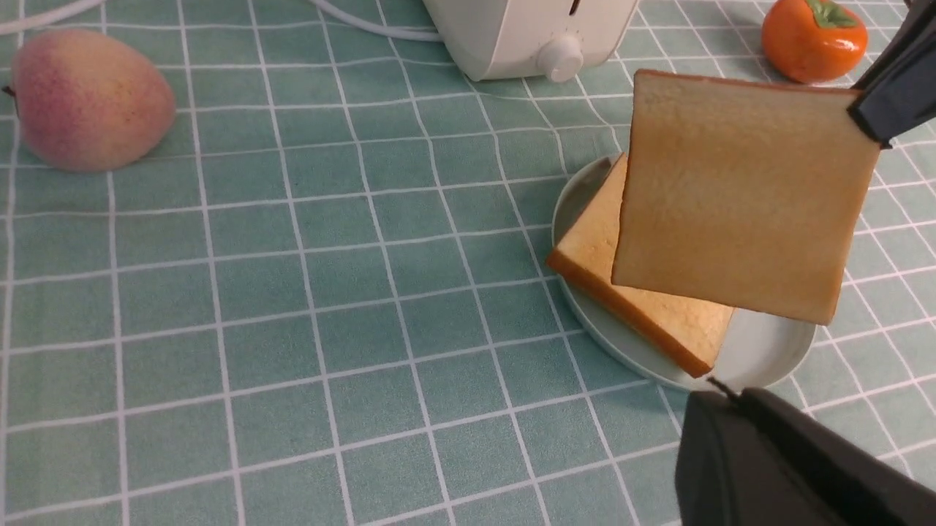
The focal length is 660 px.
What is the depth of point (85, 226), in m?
0.350
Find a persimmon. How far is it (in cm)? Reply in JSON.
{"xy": [814, 33], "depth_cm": 54.0}
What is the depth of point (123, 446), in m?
0.302
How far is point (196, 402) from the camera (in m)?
0.322
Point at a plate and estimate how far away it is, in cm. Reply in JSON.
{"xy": [768, 340], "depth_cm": 45.2}
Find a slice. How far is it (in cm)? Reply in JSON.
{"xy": [752, 161], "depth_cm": 30.9}
